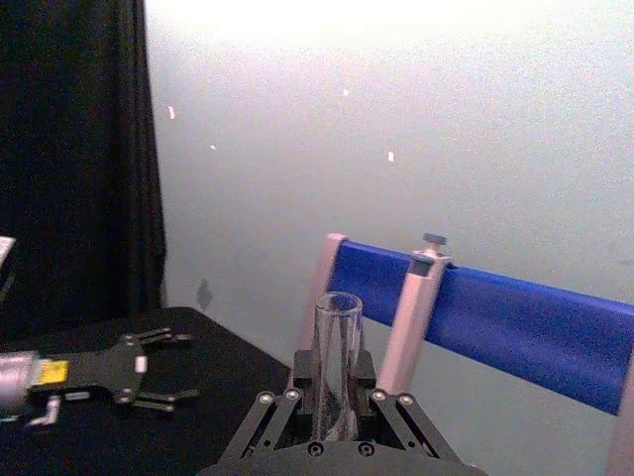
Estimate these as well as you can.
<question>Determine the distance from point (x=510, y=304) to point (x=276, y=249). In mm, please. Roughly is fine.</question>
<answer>442 mm.</answer>
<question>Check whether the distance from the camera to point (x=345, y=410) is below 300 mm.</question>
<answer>Yes.</answer>
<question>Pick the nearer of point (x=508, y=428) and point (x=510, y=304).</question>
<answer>Point (x=510, y=304).</answer>
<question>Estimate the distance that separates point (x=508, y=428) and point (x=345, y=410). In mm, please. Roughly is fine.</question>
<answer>365 mm.</answer>
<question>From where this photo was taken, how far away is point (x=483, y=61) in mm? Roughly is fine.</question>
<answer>392 mm.</answer>
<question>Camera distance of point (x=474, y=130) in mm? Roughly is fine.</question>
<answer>408 mm.</answer>
